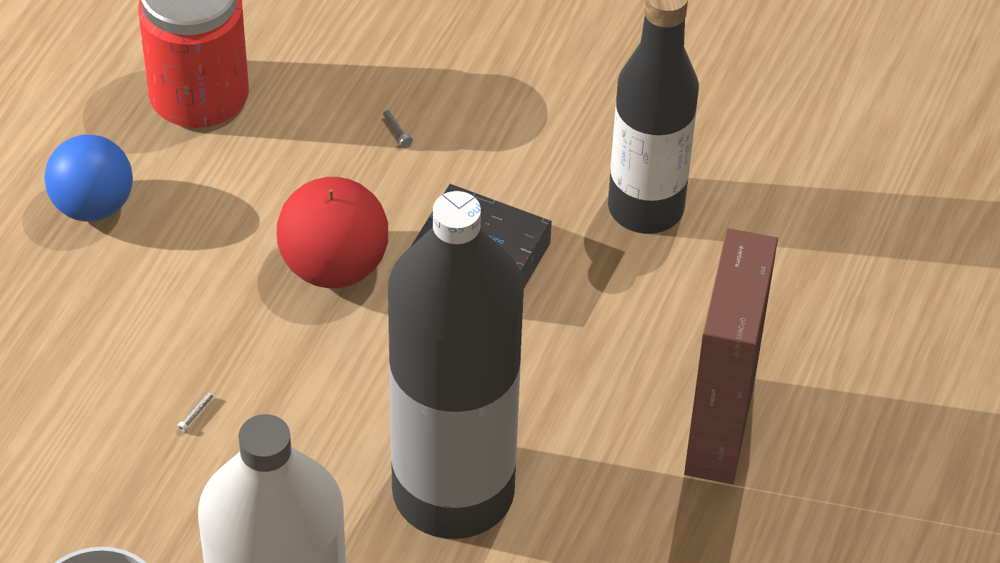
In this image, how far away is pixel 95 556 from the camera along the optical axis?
176.3 centimetres

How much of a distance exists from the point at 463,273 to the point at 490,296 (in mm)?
27

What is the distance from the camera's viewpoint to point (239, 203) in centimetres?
205.9

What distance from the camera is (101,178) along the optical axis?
199.8cm

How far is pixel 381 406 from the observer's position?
6.375 feet

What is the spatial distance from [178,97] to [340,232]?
209mm

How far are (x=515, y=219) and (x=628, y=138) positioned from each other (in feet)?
0.37

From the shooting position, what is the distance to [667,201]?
2.02 meters

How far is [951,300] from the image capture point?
2.02m

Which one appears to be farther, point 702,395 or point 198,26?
point 198,26

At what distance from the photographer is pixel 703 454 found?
1885mm

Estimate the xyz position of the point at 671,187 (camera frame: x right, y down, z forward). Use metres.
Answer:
(0.130, -0.071, 2.011)

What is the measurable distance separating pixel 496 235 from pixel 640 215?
11.4cm

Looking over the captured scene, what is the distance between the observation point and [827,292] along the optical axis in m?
2.02

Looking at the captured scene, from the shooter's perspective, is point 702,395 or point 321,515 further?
point 702,395

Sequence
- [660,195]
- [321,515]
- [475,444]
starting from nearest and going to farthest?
[321,515], [475,444], [660,195]

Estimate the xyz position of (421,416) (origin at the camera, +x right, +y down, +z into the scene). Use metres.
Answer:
(-0.052, 0.090, 1.766)
